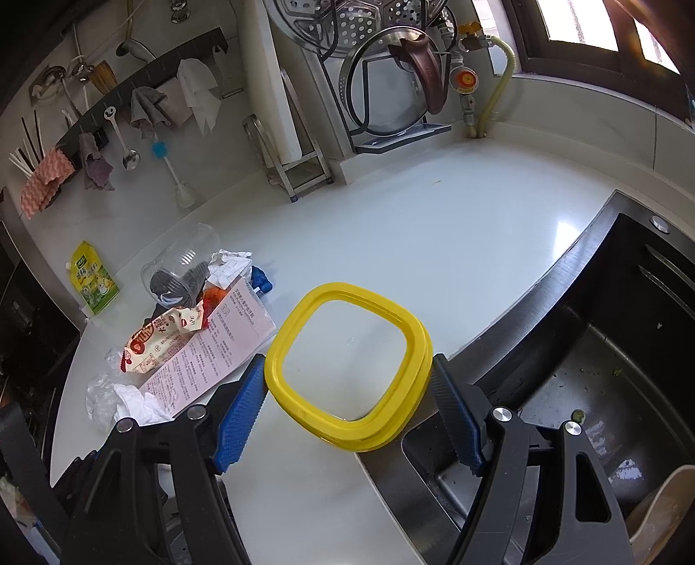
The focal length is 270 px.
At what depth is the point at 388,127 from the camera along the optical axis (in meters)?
0.35

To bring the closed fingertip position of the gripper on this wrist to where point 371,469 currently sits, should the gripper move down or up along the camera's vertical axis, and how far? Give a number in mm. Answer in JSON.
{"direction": "down", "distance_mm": 56}

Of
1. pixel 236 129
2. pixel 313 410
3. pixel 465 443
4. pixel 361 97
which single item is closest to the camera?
pixel 465 443

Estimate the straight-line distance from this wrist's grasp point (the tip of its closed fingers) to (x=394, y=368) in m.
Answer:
0.04

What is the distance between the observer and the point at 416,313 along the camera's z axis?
0.614 ft

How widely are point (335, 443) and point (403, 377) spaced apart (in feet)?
0.13

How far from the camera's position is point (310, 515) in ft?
0.36

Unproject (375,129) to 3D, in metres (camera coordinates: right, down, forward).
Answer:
(0.039, -0.252, 0.346)

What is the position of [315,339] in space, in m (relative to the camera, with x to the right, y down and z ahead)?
(-0.025, 0.032, 0.199)

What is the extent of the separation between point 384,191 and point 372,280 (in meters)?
0.18

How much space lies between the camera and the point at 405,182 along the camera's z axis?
1.139 ft

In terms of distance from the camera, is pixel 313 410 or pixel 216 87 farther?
pixel 216 87

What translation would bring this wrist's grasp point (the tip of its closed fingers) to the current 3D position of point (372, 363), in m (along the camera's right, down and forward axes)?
(0.014, 0.007, 0.042)

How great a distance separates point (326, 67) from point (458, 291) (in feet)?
1.18

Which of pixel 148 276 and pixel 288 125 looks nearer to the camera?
pixel 148 276

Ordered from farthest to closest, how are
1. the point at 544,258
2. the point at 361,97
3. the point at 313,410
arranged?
the point at 361,97
the point at 544,258
the point at 313,410

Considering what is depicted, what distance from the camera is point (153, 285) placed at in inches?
9.10

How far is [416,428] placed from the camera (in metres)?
0.13

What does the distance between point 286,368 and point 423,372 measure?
119mm

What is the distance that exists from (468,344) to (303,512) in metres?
0.14

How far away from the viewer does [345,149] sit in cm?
37.8

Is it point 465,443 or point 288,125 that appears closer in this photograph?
point 465,443

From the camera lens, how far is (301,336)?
0.676 ft

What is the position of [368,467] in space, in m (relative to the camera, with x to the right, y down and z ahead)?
(0.010, 0.092, 0.123)

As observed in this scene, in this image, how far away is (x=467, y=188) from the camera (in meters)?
0.29

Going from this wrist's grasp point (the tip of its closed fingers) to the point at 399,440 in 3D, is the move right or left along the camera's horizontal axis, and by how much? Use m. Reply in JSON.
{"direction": "right", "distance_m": 0.027}

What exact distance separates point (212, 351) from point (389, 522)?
18.2 cm
